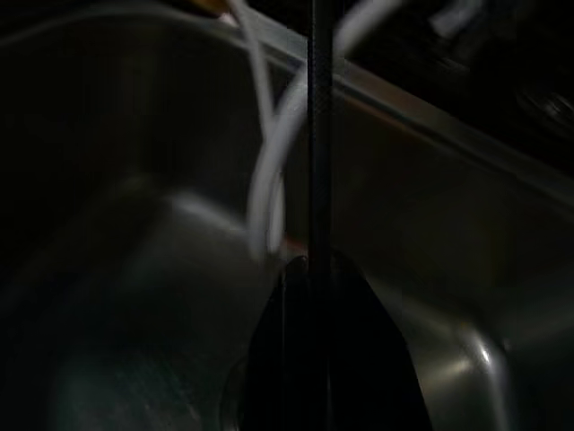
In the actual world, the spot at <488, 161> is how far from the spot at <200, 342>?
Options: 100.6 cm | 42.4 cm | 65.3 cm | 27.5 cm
27.5 cm
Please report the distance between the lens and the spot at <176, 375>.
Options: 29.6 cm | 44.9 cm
29.6 cm
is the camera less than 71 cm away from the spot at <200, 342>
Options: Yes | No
Yes
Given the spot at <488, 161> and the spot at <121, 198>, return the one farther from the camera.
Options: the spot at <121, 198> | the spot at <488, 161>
the spot at <121, 198>
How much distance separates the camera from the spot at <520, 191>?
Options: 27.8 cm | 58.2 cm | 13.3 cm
27.8 cm
